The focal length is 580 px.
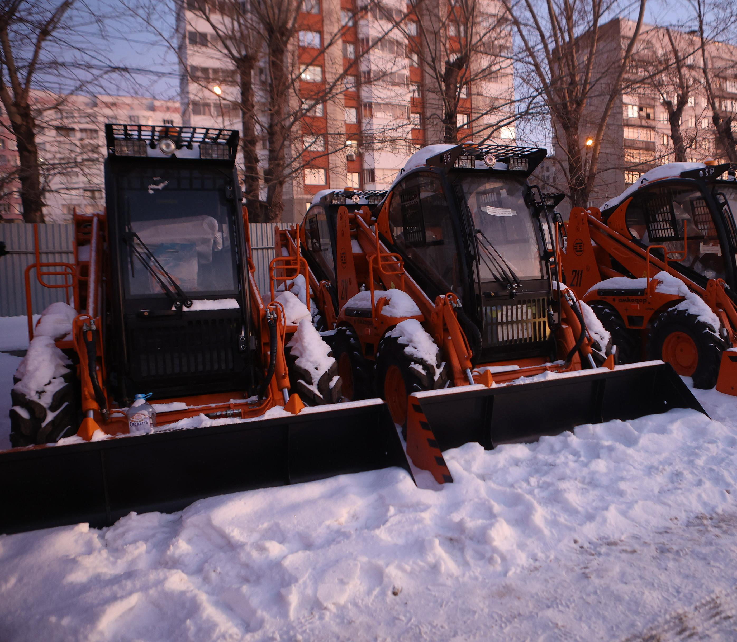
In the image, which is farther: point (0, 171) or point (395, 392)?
point (0, 171)

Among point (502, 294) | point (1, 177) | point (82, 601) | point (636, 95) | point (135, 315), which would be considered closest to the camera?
point (82, 601)

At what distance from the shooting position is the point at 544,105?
1488 centimetres

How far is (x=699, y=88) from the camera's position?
19.2 m

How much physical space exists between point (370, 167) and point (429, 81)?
11.1 meters

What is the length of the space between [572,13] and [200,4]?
403 inches

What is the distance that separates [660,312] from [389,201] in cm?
390

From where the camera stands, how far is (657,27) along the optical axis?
59.5ft

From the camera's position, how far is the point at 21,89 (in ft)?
40.4

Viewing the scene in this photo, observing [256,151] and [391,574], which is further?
[256,151]

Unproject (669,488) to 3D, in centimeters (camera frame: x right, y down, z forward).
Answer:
(202, 112, 387)

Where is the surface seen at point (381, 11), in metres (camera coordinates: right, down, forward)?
(0.34, -7.92, 14.77)

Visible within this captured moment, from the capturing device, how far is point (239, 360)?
492cm

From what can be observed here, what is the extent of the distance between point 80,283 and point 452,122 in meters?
12.0

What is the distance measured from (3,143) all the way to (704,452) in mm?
14924

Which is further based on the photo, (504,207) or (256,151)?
(256,151)

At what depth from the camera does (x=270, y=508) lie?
359 centimetres

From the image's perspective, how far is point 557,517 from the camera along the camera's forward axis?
3471 mm

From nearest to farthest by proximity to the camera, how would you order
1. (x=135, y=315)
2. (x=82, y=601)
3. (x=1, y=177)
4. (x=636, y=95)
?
(x=82, y=601) → (x=135, y=315) → (x=1, y=177) → (x=636, y=95)

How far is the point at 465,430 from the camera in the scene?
15.2 feet

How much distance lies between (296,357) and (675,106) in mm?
20189

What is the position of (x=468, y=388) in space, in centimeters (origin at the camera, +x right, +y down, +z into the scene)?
(80, 54, 460)

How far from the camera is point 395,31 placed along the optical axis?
2106 centimetres
